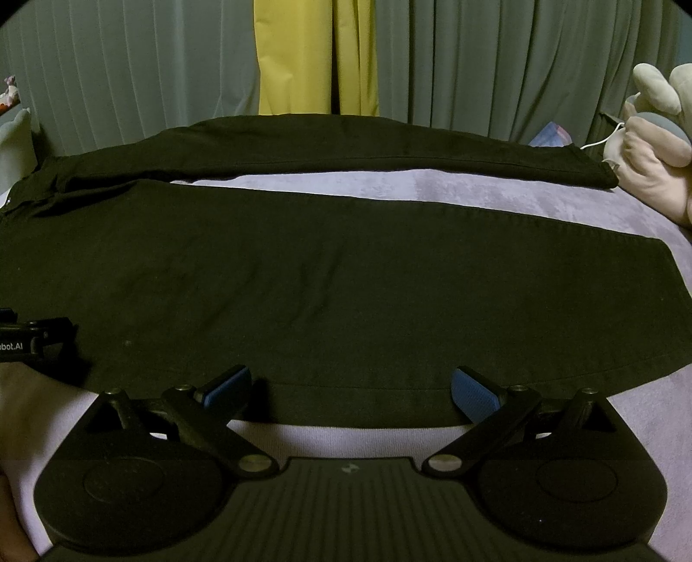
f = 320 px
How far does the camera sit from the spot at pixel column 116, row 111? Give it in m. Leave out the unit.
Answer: 0.934
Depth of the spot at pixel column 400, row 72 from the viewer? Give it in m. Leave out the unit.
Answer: 0.905
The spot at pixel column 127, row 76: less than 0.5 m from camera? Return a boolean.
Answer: False
